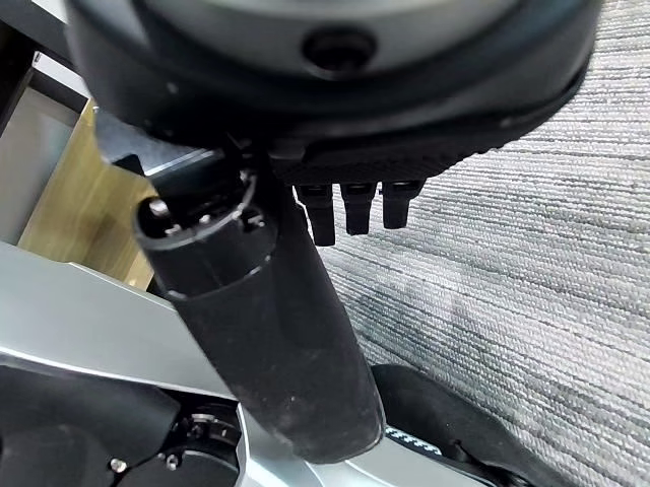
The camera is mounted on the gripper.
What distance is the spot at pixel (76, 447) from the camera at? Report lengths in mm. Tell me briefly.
The spot at pixel (76, 447) sits 119 millimeters from the camera.
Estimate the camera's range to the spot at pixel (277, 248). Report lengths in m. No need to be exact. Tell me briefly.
Relative to the camera, the spot at pixel (277, 248) sits at a depth of 0.06 meters.
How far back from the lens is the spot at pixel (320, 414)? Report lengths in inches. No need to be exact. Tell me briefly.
The range from the camera to the spot at pixel (320, 414) is 3 inches.
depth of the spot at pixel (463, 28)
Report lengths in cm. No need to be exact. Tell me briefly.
The spot at pixel (463, 28) appears at a camera distance of 4 centimeters.
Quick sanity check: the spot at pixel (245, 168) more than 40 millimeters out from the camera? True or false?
true
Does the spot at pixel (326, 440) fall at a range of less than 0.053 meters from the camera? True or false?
false
